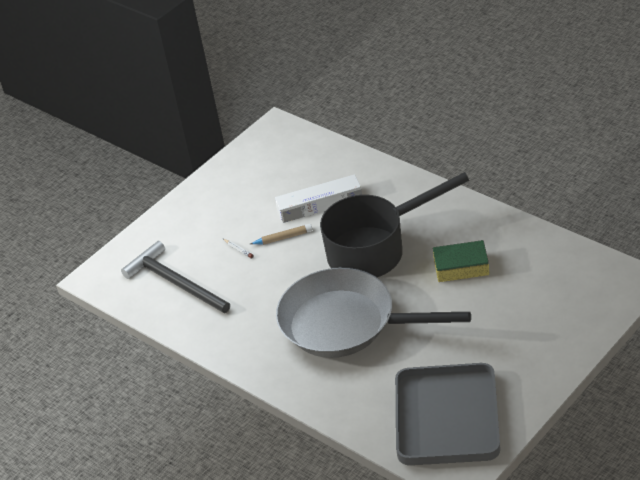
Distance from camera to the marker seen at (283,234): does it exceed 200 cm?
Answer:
yep
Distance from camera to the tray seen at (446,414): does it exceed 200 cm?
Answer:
yep
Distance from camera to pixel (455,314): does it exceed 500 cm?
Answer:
nope
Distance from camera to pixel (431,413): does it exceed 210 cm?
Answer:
yep
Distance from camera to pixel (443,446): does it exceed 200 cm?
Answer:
yep
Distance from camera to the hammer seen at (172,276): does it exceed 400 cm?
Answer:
nope
